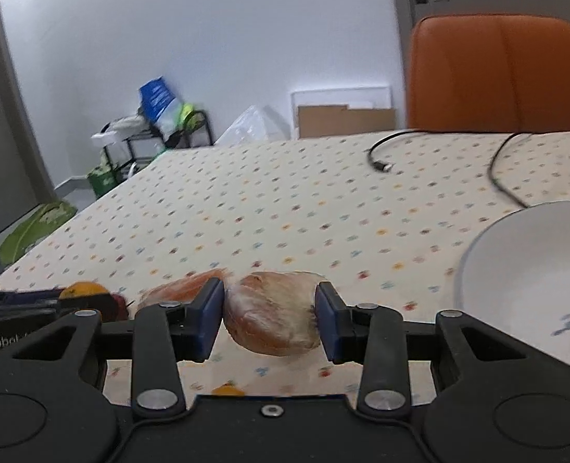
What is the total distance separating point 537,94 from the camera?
1.810ft

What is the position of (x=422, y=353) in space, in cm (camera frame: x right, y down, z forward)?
(3.5, 3.1, 9.1)

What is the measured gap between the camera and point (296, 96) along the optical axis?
5.638 feet

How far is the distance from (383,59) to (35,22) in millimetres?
2246

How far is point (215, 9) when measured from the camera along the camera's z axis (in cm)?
160.3

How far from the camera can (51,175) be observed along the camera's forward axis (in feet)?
8.23

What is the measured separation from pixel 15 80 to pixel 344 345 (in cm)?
288.8

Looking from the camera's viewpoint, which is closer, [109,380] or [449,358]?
[449,358]

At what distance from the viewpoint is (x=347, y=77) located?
1612 mm

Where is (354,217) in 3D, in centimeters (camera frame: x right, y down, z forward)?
(6.3, -1.2, 34.9)

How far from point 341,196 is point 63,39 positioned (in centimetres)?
241.7

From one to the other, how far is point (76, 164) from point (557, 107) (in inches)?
110.13

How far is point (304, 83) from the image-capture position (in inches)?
66.53

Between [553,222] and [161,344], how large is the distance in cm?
27.2

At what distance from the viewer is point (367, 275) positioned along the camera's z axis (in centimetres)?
27.9

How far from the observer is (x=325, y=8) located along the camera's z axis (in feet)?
4.81

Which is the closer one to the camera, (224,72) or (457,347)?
(457,347)

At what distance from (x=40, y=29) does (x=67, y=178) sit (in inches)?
44.59

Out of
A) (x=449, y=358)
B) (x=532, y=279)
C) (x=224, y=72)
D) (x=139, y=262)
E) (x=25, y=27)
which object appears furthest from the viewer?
(x=25, y=27)

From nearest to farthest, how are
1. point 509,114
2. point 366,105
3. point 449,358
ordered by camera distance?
1. point 449,358
2. point 509,114
3. point 366,105

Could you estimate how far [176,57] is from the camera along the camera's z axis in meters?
1.80

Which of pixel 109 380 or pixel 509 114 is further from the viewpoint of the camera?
pixel 509 114

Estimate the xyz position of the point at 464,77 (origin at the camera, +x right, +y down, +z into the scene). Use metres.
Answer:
(0.287, -0.237, 0.536)
